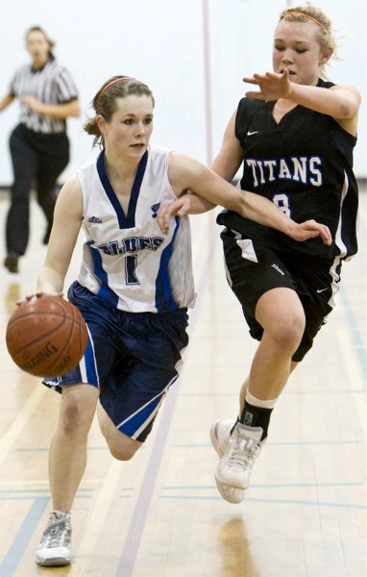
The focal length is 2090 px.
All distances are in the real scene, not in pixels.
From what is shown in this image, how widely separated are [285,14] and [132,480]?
220cm

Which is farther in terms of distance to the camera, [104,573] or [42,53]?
[42,53]

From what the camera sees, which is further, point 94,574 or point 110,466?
point 110,466

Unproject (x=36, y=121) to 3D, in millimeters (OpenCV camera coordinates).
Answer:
(-1351, -1527, 19172)

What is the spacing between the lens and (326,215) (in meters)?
7.82

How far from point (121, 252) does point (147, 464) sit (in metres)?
1.99

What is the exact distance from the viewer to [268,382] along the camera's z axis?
306 inches

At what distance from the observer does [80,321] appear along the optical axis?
6.86 meters

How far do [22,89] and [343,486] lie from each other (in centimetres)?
1145

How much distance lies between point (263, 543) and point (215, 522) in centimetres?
47

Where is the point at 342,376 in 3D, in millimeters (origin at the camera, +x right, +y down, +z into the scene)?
(905, 500, 11906)

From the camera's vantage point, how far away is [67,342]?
21.7ft

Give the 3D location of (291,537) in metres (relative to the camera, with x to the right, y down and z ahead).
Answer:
(0.39, 0.90, 7.62)

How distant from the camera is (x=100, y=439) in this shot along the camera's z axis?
32.8ft

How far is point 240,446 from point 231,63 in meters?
22.6

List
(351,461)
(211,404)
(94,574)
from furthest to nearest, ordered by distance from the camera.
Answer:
(211,404) → (351,461) → (94,574)

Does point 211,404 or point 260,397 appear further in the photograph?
point 211,404

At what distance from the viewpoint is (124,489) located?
8672mm

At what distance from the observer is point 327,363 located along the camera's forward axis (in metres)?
12.6

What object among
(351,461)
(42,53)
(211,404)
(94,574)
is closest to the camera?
(94,574)

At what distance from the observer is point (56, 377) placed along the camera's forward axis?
22.6 ft

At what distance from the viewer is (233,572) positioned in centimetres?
705

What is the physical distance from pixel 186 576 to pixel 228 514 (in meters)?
1.11
